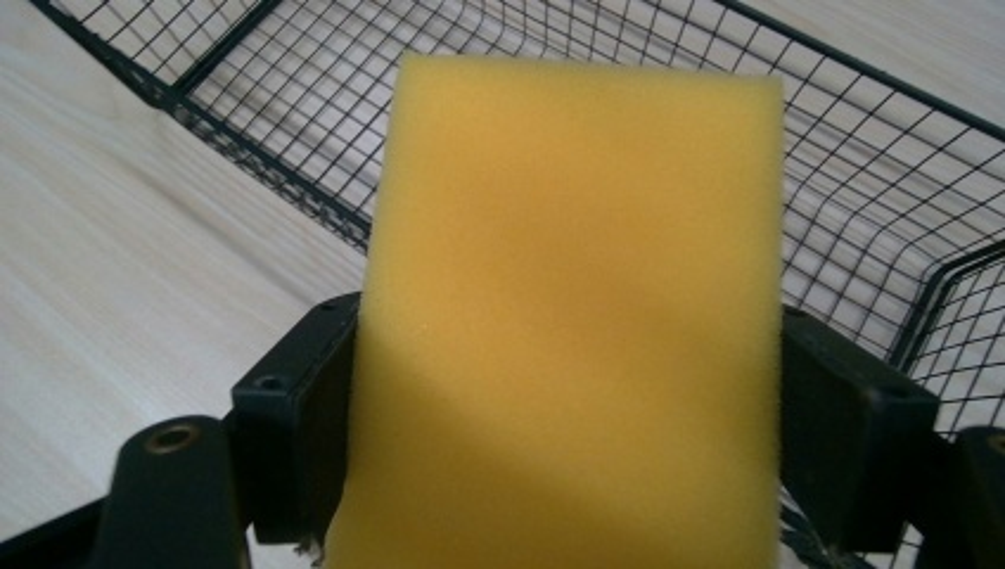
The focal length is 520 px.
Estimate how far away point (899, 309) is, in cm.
22.3
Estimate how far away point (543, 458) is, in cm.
7.9
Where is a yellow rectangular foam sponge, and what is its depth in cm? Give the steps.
Pixel: (570, 309)
Opposite edges: (362, 311), (781, 317)
Size in the image = √((781 − 362)² + (317 − 311)²) = 419 px
Physical size ≈ 6.7 cm
Distance from the camera = focal length × physical size / size in the image = 520 × 6.7 / 419 = 8.3 cm
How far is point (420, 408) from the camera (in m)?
0.08
